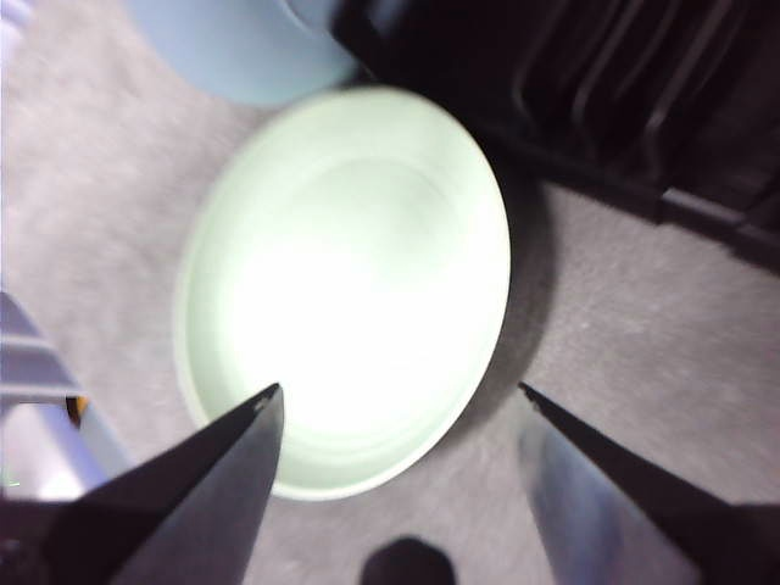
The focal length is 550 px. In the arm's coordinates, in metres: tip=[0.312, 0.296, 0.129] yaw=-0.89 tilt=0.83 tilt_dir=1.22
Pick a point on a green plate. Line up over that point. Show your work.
Green plate: at (347, 279)
Going straight down, the gripper lands at: (534, 428)
Gap right in the picture ≈ -0.095 m
Gap up in the picture ≈ 0.080 m
Picture right, in the arm's axes = (cos(yaw), sin(yaw)) = (cos(-0.89), sin(-0.89)) = (0.629, -0.777)
Picture up, in the arm's axes = (-sin(yaw), cos(yaw)) = (0.777, 0.629)
Move = gap right × picture right + gap up × picture up = -0.095 × (0.629, -0.777) + 0.080 × (0.777, 0.629) = (0.002, 0.124) m
Goal = tip + move = (0.312, 0.296) + (0.002, 0.124) = (0.314, 0.420) m
Length of the move = √(0.002² + 0.124²) = 0.124 m
Lined up before moving (within 0.02 m)? 0.124 ≥ 0.02, so no
